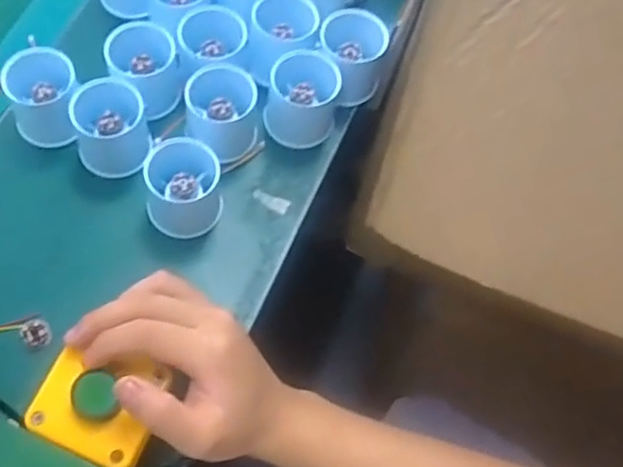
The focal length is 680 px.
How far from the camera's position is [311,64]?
540 millimetres

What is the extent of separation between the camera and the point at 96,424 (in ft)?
1.20

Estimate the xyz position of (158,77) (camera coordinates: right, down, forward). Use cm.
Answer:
(-12.2, -12.1, 52.8)

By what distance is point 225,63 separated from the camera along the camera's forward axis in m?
0.51

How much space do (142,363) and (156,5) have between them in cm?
31.0

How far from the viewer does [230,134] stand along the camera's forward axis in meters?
0.52

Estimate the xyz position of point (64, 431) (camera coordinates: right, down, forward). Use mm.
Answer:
(-140, 111, 363)

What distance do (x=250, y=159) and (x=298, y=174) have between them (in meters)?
0.04

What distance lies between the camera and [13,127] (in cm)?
51.6

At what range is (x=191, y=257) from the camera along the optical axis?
0.49m

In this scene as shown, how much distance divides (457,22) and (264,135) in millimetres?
170

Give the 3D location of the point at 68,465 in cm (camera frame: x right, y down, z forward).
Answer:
(-13.5, 12.8, 35.4)

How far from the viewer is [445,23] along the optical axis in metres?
0.45

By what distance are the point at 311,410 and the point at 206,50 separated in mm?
290

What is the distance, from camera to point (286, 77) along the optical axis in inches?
21.56

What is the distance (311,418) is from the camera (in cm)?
41.7

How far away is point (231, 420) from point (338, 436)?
0.241ft
